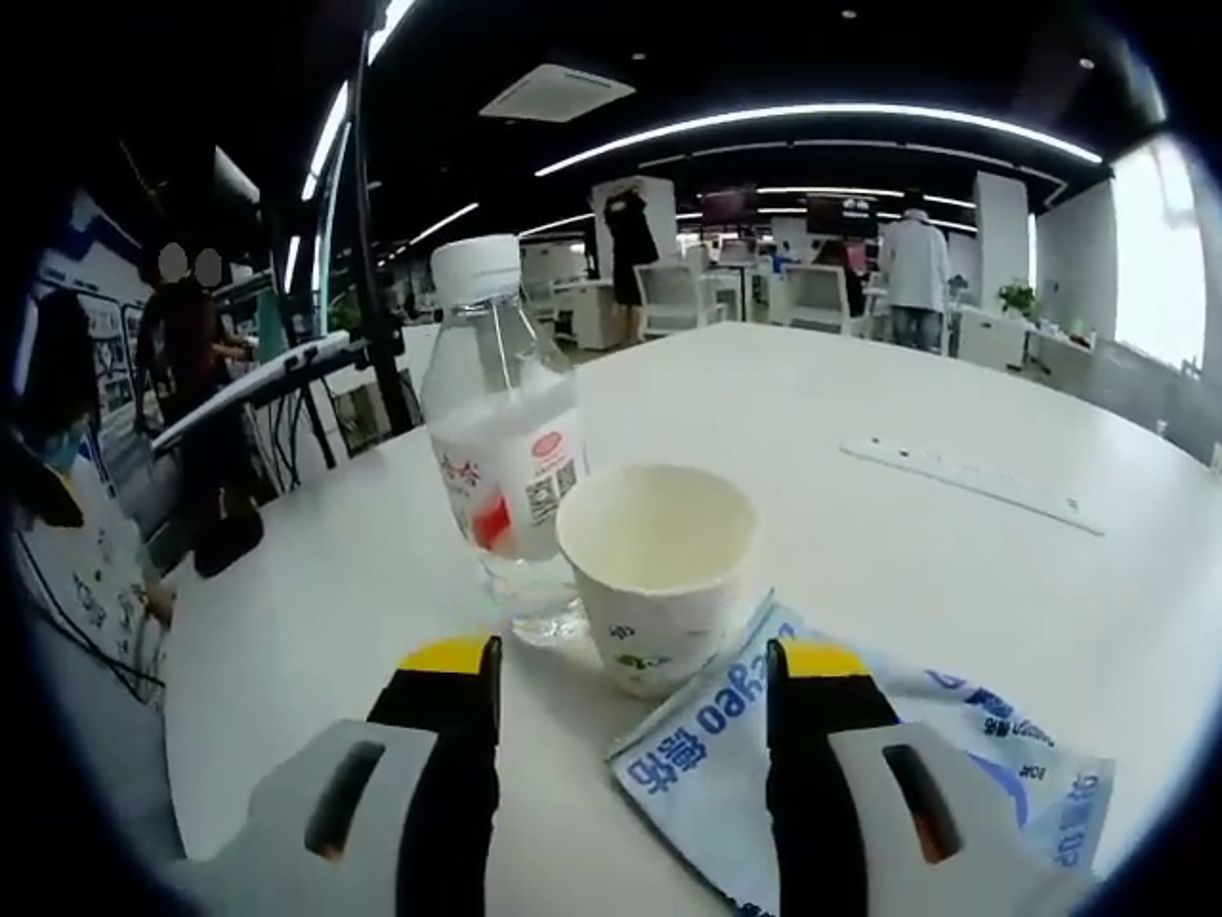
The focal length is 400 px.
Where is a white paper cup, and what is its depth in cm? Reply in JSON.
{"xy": [684, 593], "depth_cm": 10.6}
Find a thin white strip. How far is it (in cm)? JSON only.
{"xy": [472, 205], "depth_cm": 444.0}
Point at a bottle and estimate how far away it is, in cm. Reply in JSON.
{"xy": [499, 392], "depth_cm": 12.7}
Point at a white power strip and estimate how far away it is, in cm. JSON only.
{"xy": [927, 463], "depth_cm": 29.1}
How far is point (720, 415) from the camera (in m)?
0.417
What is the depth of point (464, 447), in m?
0.129
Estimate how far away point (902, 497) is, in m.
0.254
